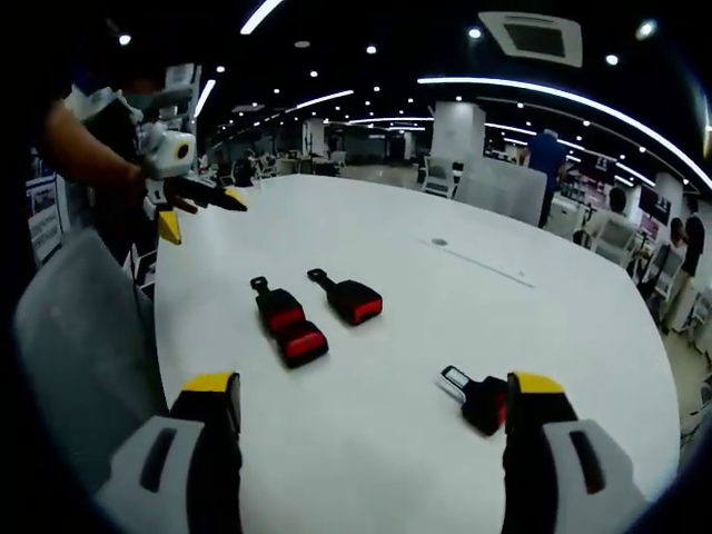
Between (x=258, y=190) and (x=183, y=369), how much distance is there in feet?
3.867

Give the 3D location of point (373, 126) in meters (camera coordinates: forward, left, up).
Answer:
(5.773, -0.256, 4.194)

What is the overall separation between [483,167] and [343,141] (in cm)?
601.9

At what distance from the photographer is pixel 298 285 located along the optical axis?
1.200ft

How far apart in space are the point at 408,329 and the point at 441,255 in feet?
0.828

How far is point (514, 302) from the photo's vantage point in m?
0.344

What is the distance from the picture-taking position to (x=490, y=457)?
13.6 cm

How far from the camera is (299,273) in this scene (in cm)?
40.1

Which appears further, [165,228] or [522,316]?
[522,316]

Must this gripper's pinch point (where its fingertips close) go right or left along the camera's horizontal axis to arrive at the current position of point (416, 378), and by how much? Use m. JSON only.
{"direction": "right", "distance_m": 0.050}

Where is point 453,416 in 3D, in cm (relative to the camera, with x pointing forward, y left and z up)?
(18.1, -8.4, -13.5)

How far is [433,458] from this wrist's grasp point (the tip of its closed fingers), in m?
0.109

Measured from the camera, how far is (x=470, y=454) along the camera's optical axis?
144mm

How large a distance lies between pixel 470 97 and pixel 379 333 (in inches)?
238.89

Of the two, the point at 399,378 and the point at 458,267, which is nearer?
the point at 399,378

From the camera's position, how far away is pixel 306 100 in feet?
16.399

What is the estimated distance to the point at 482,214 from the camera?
87.2cm

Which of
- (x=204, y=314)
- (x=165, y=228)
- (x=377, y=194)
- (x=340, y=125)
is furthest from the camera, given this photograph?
(x=340, y=125)

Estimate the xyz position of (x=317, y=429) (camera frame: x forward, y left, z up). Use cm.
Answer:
(16.9, 4.1, -13.6)

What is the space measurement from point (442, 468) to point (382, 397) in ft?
0.303

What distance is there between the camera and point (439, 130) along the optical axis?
15.688 feet

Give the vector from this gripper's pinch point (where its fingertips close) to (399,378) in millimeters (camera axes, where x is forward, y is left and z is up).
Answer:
(98, -33, -47)

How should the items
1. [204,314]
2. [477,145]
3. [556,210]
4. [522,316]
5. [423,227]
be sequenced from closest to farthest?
[204,314]
[522,316]
[423,227]
[556,210]
[477,145]

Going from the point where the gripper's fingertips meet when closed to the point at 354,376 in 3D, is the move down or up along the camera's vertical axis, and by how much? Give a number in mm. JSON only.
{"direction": "down", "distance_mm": 43}

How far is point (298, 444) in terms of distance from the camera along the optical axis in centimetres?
15.5

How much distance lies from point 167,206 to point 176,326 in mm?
169

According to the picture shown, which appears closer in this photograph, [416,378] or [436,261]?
[416,378]
